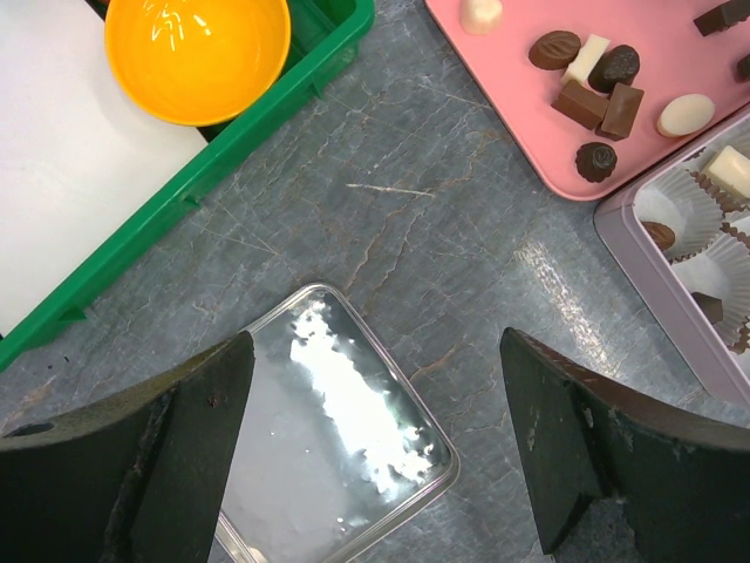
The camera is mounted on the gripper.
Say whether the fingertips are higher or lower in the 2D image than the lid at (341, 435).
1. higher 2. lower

1. higher

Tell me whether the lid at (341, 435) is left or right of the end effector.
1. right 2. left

2. left

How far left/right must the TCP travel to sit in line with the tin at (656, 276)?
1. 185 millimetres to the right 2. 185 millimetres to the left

1. 185 millimetres to the right

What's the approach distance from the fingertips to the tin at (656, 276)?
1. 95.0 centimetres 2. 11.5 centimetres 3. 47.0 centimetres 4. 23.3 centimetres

2. 11.5 centimetres

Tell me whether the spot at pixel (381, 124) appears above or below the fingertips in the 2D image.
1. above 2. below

1. above

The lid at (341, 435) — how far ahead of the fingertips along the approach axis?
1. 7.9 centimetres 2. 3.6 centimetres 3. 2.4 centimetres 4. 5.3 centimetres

4. 5.3 centimetres

